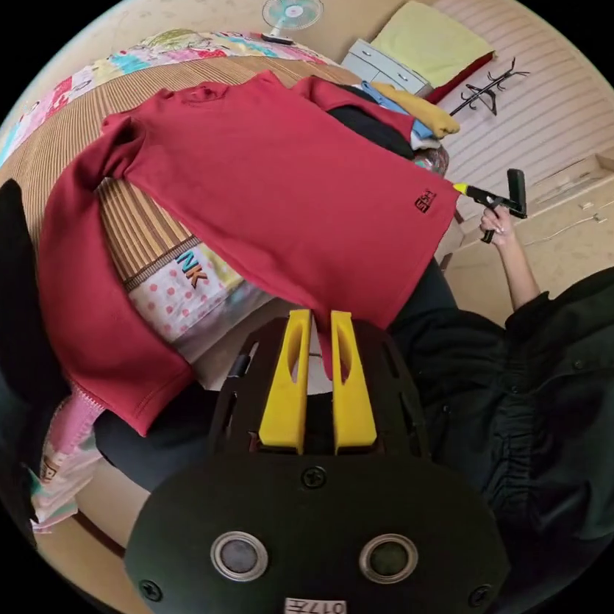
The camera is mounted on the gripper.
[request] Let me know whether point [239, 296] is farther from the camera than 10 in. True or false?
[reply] true
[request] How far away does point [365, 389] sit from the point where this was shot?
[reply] 7.5 cm
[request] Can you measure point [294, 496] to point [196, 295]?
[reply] 31.4 cm
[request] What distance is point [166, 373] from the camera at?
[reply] 23.5 cm
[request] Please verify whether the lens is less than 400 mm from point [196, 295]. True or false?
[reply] true
